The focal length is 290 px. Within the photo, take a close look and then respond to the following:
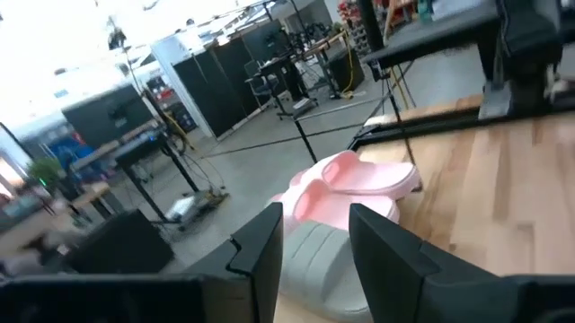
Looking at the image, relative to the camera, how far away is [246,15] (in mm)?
4948

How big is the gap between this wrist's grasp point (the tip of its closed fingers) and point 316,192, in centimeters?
37.4

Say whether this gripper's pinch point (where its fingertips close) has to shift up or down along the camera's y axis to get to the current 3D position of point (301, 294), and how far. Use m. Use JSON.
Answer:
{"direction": "down", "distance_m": 0.125}

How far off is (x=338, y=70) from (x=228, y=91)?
7.171ft

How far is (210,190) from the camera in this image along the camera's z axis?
11.083 ft

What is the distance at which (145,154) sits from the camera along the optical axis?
2883 mm

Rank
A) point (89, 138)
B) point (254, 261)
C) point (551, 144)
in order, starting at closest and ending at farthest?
point (254, 261), point (551, 144), point (89, 138)

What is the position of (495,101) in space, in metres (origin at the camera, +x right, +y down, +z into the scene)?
(0.428, -0.130, 0.601)

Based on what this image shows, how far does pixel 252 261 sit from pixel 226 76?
18.983 feet

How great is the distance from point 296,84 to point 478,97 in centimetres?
440.7

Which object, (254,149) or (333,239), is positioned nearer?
(333,239)

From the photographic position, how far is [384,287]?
7.5cm

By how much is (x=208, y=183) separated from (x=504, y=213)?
3.398 metres

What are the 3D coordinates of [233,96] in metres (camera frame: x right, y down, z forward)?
(-1.097, -1.306, 5.599)

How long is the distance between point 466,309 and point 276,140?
414.9 centimetres

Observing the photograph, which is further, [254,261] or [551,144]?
[551,144]

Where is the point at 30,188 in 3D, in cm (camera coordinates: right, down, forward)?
(-214.8, 20.4, 238.5)

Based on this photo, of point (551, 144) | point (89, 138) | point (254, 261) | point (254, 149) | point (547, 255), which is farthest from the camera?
point (254, 149)

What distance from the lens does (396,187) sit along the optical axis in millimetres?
420

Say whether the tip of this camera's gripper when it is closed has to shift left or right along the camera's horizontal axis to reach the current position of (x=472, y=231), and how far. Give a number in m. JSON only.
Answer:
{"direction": "right", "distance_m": 0.236}

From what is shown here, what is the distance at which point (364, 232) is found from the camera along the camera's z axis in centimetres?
8.8

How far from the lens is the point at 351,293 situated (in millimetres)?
312

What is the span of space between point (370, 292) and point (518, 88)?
62.0 cm

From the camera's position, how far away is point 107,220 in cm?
244.0

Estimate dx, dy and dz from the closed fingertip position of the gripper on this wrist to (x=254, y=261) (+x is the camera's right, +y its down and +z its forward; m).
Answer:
(-0.018, 0.002, -0.047)

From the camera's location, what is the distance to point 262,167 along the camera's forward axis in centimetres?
362.7

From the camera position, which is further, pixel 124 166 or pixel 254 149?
pixel 254 149
